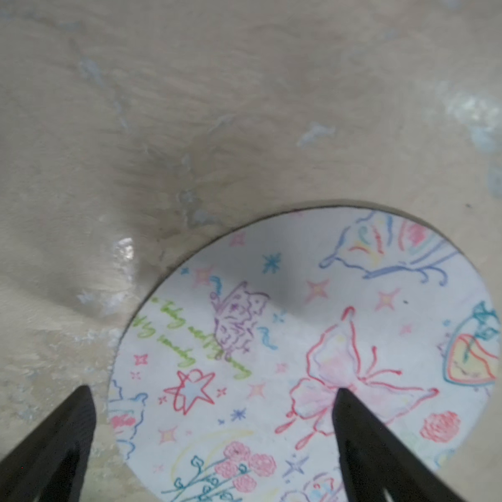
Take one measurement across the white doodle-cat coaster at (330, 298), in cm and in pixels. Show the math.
Physical span ≈ 17.5 cm
Edges: (118, 354), (498, 354)
Apparent span = 498 − 118 = 380 px
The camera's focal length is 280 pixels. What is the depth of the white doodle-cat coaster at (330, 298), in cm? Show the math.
Depth = focal length × physical span / apparent span = 280 × 17.5 / 380 = 12.9 cm
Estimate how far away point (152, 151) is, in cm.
10.0
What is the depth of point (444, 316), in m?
0.123
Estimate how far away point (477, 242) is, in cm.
11.2
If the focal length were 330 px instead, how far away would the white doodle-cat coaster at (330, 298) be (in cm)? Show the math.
Depth = focal length × physical span / apparent span = 330 × 17.5 / 380 = 15.2 cm
